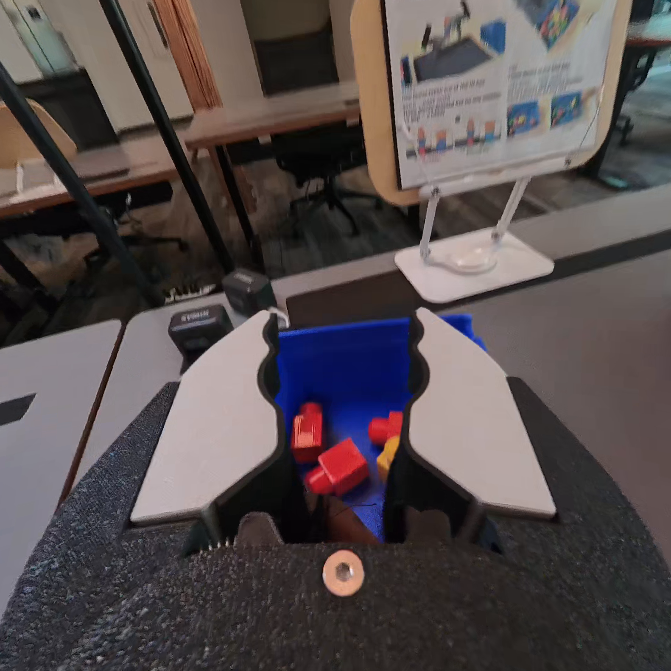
### Camera-wise, the point at (185,260) or the point at (608,640), which is closer?
The point at (608,640)

### Camera-wise, the point at (272,387) or the point at (88,385), which is closer?
The point at (272,387)

### Camera-wise, the point at (603,17) or the point at (518,465), which is closer?
The point at (518,465)

### I'd like the distance from the camera to the point at (631,112). A rough figure will do. Write numbers in words.
Three hundred twelve centimetres

### How far from the point at (185,260) is the point at (518,465)? A rough figure will do. Write numbers in words.
Two hundred forty-five centimetres

